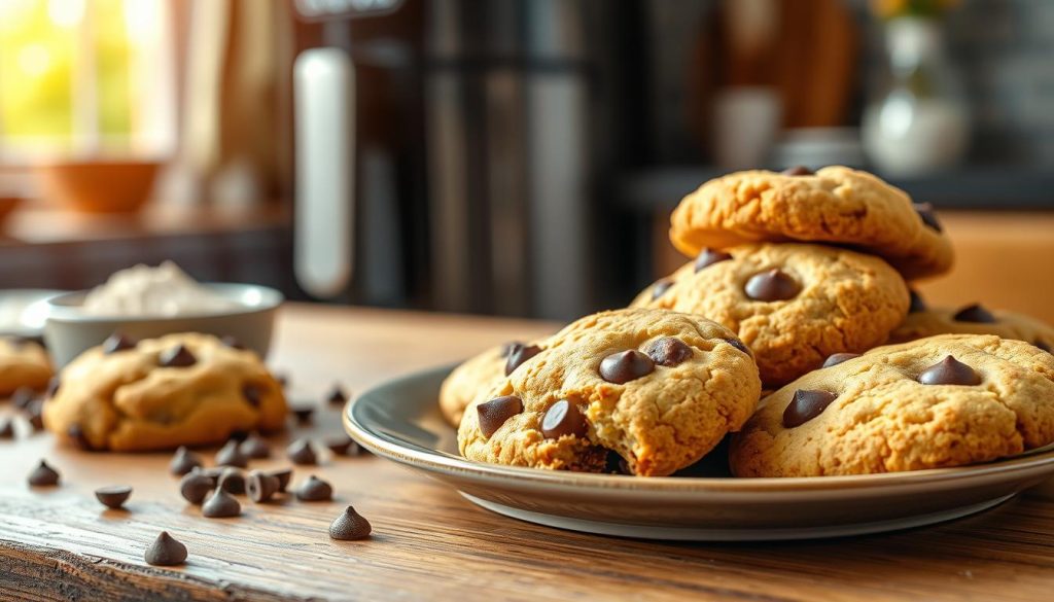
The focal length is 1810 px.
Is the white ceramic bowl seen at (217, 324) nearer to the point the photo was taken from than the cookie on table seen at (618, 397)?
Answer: No
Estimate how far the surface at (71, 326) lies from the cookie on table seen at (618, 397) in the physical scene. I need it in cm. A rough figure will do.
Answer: Just about 30 centimetres.
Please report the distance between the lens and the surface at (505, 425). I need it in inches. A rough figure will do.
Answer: 19 inches, roughly.
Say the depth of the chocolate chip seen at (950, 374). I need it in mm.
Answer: Maybe 459 millimetres.
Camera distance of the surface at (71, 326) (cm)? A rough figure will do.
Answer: Somewhere near 69 centimetres.
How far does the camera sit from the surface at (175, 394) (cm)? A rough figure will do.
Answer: About 60 centimetres.
